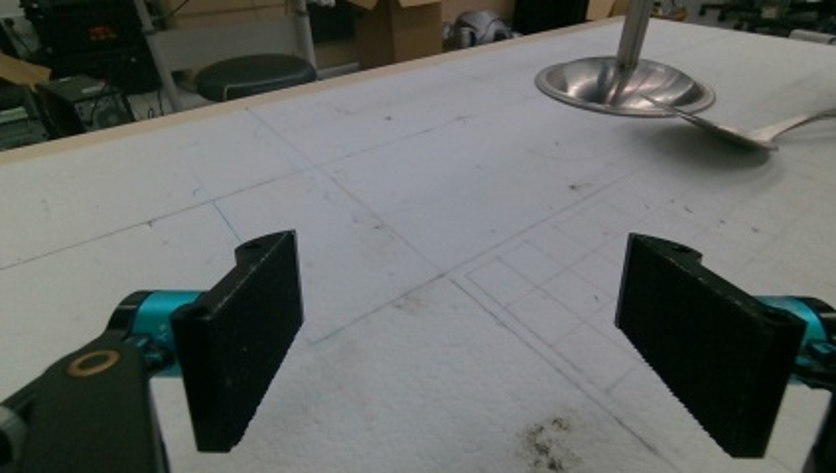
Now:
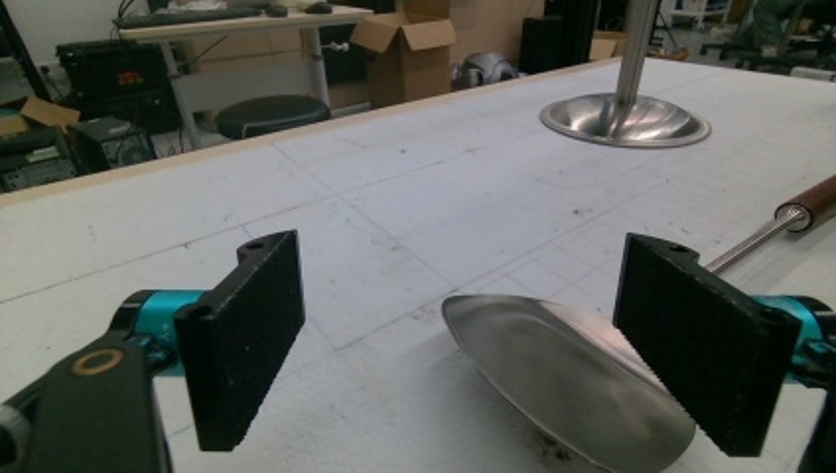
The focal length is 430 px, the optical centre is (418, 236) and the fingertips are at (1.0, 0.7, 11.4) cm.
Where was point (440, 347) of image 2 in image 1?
[425, 341]
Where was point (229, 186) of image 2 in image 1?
[200, 155]
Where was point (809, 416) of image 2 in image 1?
[814, 418]
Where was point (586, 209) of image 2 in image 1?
[583, 185]
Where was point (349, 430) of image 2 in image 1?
[323, 437]
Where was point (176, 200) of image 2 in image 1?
[141, 171]
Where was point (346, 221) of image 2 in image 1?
[325, 197]
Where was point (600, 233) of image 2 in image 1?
[598, 211]
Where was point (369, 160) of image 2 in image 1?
[352, 128]
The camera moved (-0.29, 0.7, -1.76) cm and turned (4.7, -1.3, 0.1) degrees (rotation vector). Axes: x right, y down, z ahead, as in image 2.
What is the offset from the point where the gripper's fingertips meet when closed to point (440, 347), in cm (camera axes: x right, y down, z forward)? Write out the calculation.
In image 1: (425, 341)
Lens distortion: small
Without the rotation = (425, 341) rotated by (-4.7, 1.3, -0.1) degrees = (435, 379)
Shift in y = 379 − 347 = 32 px
Pixels from centre = 379 − 236 = 143 px
Depth = (focal length × move down − pixels from centre × move ahead) ÷ shift = (430 × 0.7 − 143 × (-1.76)) ÷ 32 = (301 − (-251.68)) ÷ 32 = 552.68 ÷ 32 = 17.3 cm
Right of the camera = (x − centre x) × depth ÷ focal length = (440 − 418) × 17.3 ÷ 430 = 0.9 cm
Down from the camera = (y − centre y) × depth ÷ focal length = (347 − 236) × 17.3 ÷ 430 = 4.5 cm
Offset = (right, down, depth) − fingertips = (0.9, 4.5, 17.3) − (1.0, 0.7, 11.4) = (-0.1, 3.8, 5.9) cm
Would closing now pinch that exact spot? no
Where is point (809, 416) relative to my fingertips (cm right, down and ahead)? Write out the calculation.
In image 1: (814, 418)
Lens distortion: small
Without the rotation = (814, 418) rotated by (-4.7, 1.3, -0.1) degrees = (849, 465)
Shift in y = 465 − 416 = 49 px
Pixels from centre = 465 − 236 = 229 px
Depth = (focal length × move down − pixels from centre × move ahead) ÷ shift = (430 × 0.7 − 229 × (-1.76)) ÷ 49 = (301 − (-403.04)) ÷ 49 = 704.04 ÷ 49 = 14.4 cm
Right of the camera = (x − centre x) × depth ÷ focal length = (809 − 418) × 14.4 ÷ 430 = 13.1 cm
Down from the camera = (y − centre y) × depth ÷ focal length = (416 − 236) × 14.4 ÷ 430 = 6.0 cm
Offset = (right, down, depth) − fingertips = (13.1, 6.0, 14.4) − (1.0, 0.7, 11.4) = (12.1, 5.3, 3.0) cm
Would closing now pinch that exact spot? no
